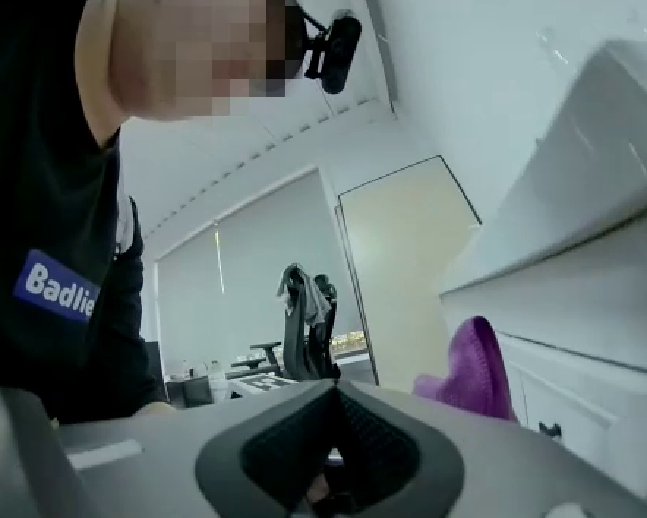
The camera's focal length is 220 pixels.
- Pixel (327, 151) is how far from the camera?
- 243.8 cm
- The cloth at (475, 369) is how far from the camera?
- 11.0 cm
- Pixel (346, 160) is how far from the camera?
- 231.9 cm
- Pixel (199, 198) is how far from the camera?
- 309.0 cm
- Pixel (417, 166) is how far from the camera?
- 162.8 cm
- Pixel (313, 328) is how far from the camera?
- 152.1 cm
